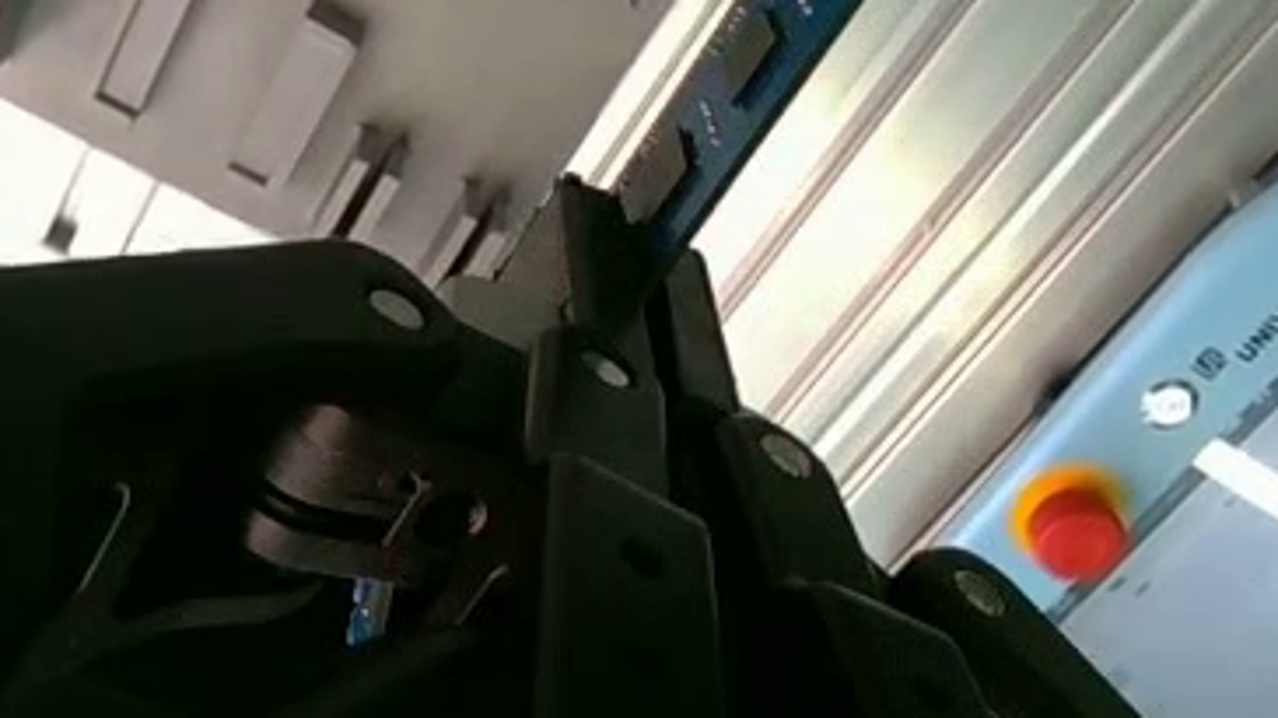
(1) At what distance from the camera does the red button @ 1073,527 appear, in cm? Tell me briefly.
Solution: Looking through the camera, the red button @ 1073,527 is about 43.8 cm away.
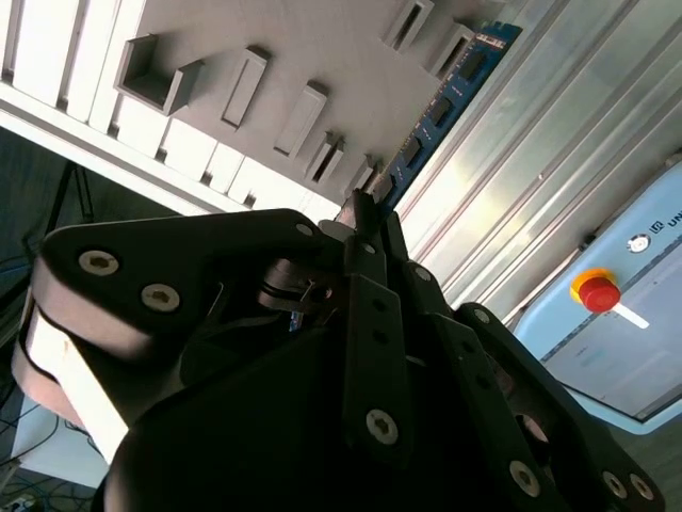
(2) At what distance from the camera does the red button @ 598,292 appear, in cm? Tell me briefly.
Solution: Looking through the camera, the red button @ 598,292 is about 34.1 cm away.
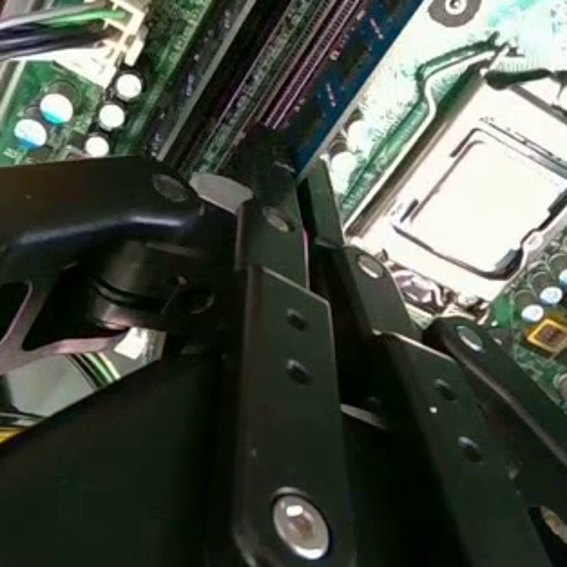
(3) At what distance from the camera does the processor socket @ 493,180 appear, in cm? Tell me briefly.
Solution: Looking through the camera, the processor socket @ 493,180 is about 18.1 cm away.
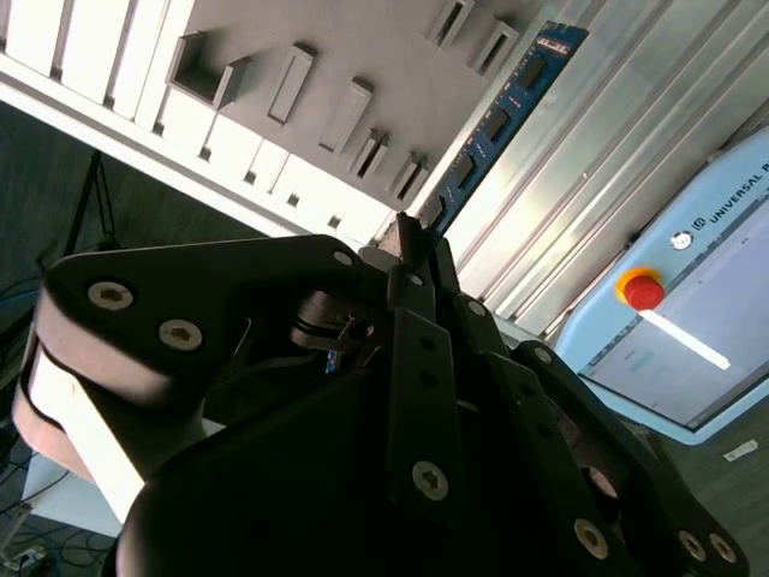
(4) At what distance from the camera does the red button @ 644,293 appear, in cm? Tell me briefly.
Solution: Looking through the camera, the red button @ 644,293 is about 38.7 cm away.
